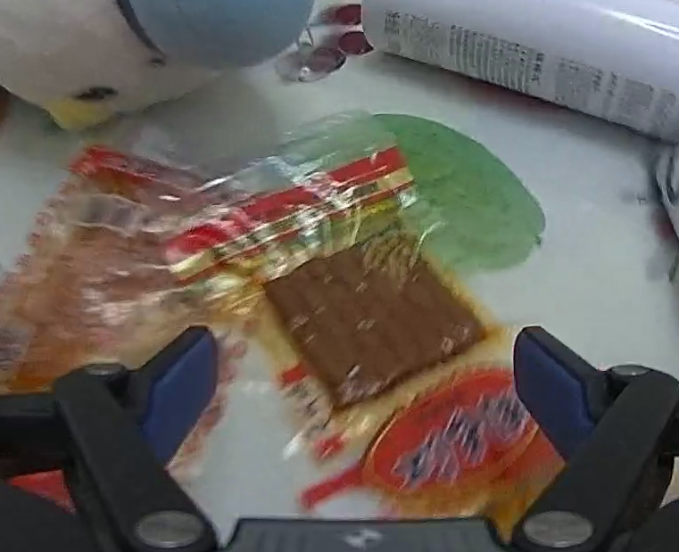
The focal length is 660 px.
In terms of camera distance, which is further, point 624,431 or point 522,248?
point 522,248

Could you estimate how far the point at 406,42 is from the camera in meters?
0.276

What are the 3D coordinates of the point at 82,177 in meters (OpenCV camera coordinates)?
(-0.101, -0.036, 0.245)

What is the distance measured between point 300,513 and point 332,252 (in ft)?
0.288

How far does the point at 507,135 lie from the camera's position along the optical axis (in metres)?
0.259

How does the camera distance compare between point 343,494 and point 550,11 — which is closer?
point 343,494

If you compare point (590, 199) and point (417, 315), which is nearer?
point (417, 315)

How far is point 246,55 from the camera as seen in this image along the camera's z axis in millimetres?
214

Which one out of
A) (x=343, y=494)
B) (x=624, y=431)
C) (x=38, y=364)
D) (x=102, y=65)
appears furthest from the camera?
(x=102, y=65)

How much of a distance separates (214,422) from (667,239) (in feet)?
0.564

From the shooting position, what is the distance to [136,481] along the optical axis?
0.225 ft

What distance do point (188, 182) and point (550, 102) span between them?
0.156 metres

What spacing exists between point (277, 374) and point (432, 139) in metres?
0.116

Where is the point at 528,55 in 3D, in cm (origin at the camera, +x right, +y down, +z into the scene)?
(7.7, -8.9, 25.1)

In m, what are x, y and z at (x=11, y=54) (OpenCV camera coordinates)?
(-0.128, -0.081, 0.223)

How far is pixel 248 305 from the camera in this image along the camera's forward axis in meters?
0.216

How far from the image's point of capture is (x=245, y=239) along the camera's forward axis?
0.223 m

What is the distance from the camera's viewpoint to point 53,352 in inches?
8.20

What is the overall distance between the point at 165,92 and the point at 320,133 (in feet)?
0.216

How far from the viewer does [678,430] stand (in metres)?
0.084

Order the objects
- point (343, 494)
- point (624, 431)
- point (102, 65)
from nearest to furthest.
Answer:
1. point (624, 431)
2. point (343, 494)
3. point (102, 65)

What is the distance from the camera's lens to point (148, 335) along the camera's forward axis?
0.211 metres

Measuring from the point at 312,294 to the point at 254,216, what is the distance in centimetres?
3.5
